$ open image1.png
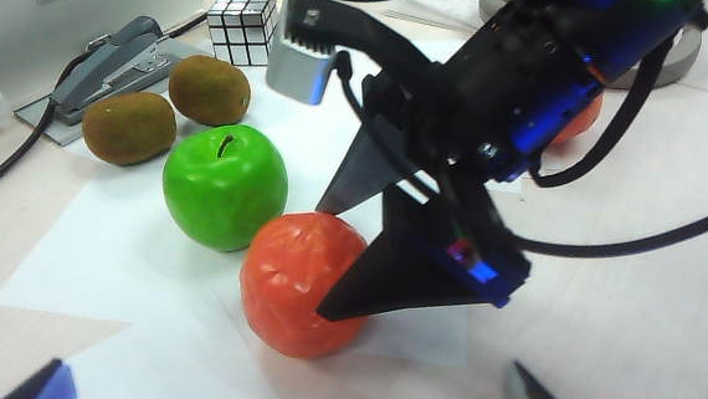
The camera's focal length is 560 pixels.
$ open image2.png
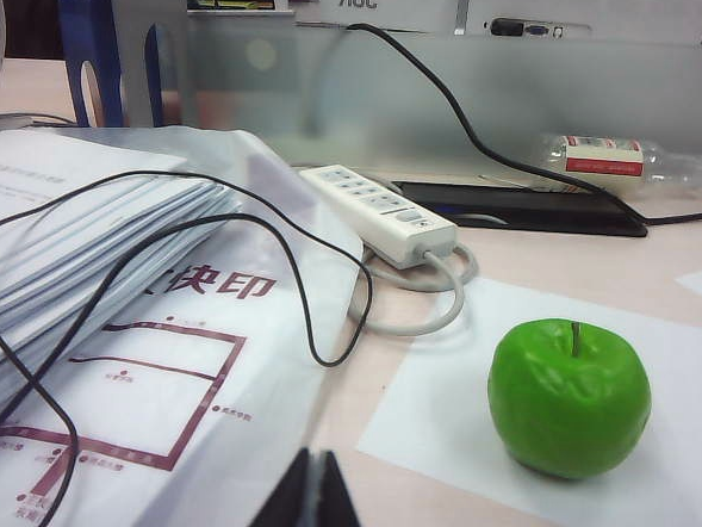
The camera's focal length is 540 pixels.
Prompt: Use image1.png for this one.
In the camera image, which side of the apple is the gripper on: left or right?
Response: right

